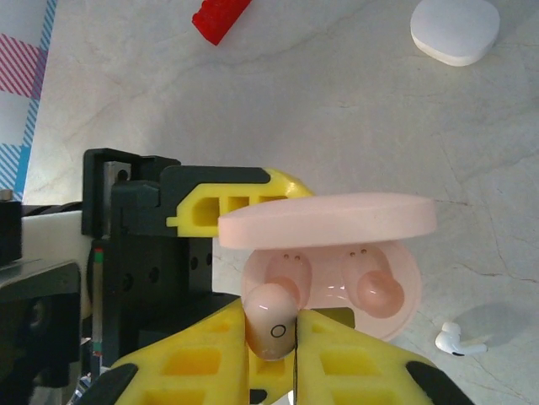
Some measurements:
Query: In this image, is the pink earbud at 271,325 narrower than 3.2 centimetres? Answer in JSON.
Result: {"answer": true}
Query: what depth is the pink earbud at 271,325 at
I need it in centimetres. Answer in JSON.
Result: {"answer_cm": 8.3}
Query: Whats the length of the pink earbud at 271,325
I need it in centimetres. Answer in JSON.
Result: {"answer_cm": 2.0}
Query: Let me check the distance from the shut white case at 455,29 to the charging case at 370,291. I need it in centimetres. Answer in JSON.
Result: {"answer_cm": 22.0}
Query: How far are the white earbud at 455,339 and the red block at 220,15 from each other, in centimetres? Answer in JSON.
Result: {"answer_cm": 36.2}
